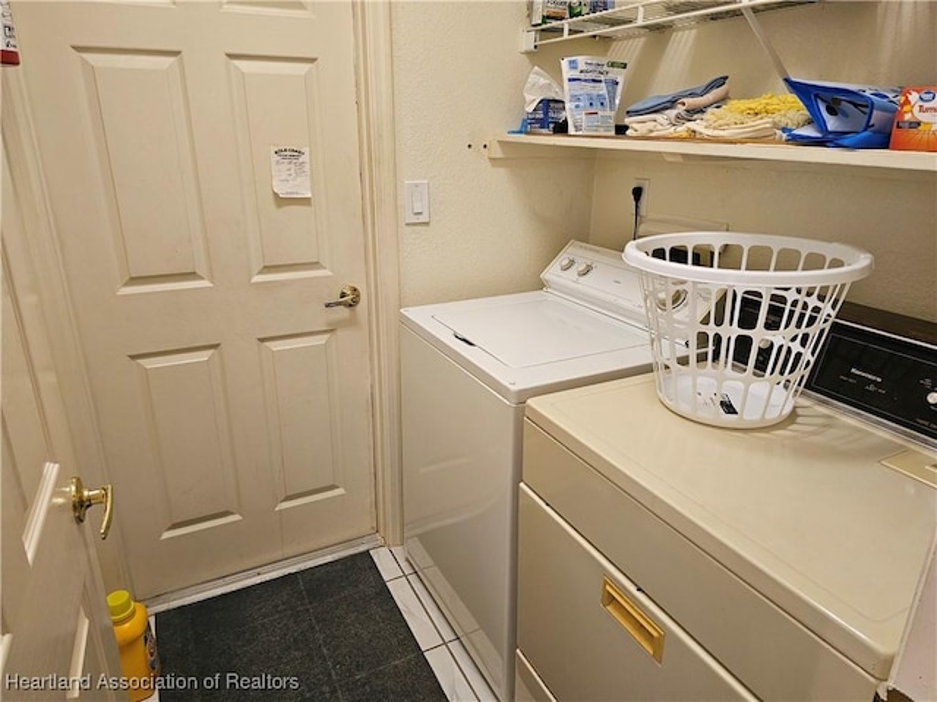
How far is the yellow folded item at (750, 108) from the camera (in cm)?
128.1
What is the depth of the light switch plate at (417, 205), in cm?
190.3
